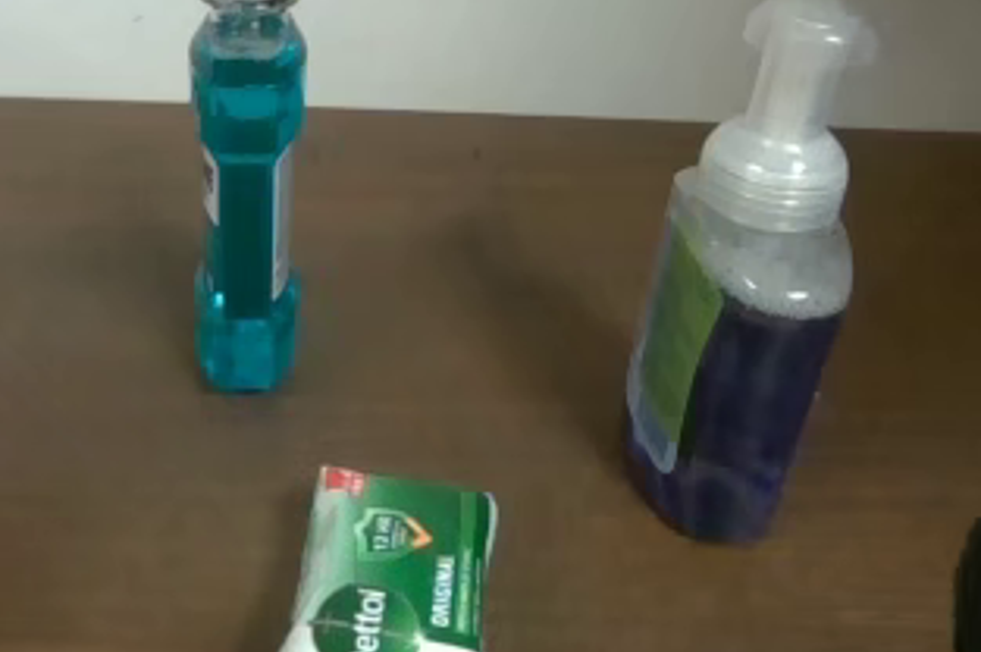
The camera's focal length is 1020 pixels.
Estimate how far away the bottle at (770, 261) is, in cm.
29.5
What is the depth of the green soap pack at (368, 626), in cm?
26.0
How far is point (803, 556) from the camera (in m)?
0.332
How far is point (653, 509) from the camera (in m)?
0.347
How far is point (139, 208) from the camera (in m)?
0.506
